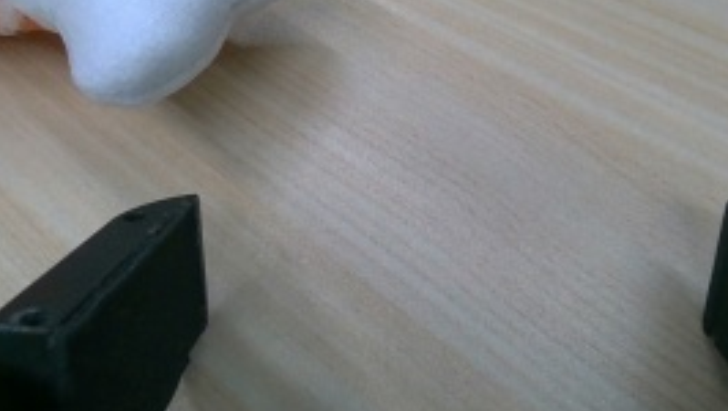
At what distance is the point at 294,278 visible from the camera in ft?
0.354

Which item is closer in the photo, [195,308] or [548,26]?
[195,308]

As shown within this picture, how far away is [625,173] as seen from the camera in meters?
0.114

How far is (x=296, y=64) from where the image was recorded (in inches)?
5.05

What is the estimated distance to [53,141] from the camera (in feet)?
0.401

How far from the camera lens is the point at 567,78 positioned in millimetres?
125

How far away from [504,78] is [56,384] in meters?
0.099

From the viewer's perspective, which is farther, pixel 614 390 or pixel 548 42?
pixel 548 42

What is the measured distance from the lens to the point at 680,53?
127mm

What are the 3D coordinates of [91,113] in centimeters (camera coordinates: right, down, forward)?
(-5.6, -1.9, 12.5)

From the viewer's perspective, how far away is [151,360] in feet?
0.243

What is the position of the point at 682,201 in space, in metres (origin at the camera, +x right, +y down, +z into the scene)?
(0.062, -0.001, 0.111)

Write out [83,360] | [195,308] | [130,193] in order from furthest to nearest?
[130,193], [195,308], [83,360]

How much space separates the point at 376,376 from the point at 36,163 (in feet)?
0.258

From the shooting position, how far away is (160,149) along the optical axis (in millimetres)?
121

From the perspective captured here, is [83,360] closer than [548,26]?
Yes

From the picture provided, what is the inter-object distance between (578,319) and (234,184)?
0.224 ft

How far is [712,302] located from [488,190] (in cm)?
4.2

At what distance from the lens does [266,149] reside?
0.392 feet

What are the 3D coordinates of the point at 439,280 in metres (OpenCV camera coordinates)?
(0.014, 0.013, 0.107)

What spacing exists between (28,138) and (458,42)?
0.091 metres

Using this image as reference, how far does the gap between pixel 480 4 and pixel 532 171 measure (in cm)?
4.4

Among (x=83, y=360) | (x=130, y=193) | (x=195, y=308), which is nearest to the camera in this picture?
(x=83, y=360)
